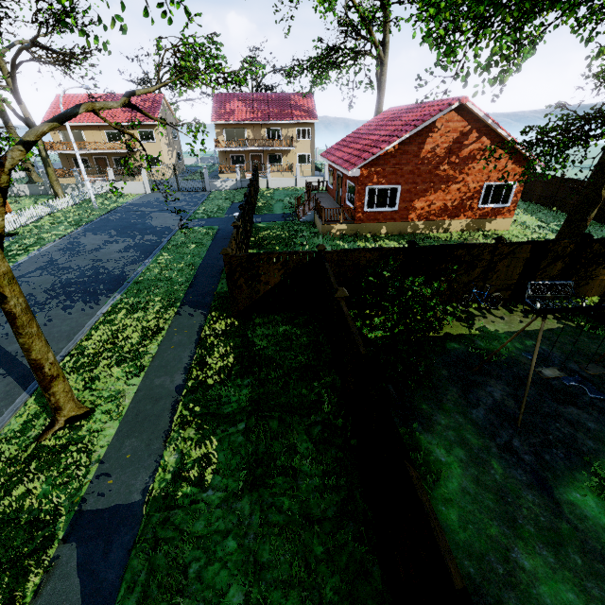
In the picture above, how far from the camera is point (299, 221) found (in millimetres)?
20938

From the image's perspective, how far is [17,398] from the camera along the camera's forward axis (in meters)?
7.94

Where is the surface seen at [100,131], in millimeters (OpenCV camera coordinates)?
(-25353, -21434, 38000)

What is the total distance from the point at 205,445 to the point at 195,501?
3.85 feet

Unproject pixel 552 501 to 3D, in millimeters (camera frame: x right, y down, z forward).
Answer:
(4417, 3515, 5344)

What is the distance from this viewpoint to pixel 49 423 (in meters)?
6.91

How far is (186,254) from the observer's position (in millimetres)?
16453

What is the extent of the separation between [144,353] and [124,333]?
1.58 meters

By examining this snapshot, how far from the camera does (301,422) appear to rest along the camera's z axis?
6.84 m

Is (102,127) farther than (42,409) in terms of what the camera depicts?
Yes

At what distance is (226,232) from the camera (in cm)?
1978

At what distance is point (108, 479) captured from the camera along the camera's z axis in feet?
19.4

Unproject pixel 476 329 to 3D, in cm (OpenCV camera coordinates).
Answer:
(567, 88, 983)

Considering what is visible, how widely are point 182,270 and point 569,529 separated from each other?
14949 mm

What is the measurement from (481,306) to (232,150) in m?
39.2

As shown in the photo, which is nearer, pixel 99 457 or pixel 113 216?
pixel 99 457

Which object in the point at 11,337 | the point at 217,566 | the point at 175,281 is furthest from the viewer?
the point at 175,281

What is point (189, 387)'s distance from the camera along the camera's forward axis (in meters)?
7.99

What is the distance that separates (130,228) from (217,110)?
2656cm

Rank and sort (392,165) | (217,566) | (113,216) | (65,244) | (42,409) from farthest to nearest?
(113,216)
(65,244)
(392,165)
(42,409)
(217,566)

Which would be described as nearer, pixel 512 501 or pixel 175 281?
pixel 512 501

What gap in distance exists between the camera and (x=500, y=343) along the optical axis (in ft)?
30.2

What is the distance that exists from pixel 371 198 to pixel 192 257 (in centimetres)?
1057
